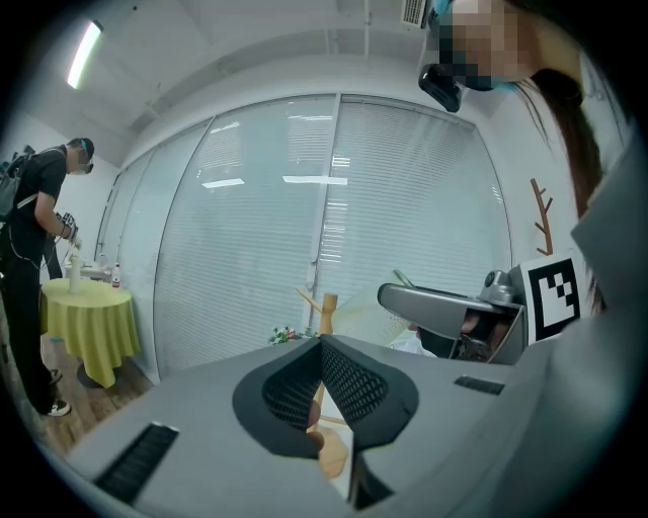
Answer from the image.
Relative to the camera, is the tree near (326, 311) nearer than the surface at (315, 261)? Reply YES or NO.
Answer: YES
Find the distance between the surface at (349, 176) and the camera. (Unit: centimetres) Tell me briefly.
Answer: Along the camera's viewing axis, the surface at (349, 176) is 67.8 cm out.
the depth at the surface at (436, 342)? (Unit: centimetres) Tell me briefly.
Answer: The depth of the surface at (436, 342) is 14.0 cm.
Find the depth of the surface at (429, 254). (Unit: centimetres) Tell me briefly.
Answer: Along the camera's viewing axis, the surface at (429, 254) is 59.7 cm out.
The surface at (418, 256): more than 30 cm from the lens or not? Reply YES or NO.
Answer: YES
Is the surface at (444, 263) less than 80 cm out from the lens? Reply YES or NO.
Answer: YES
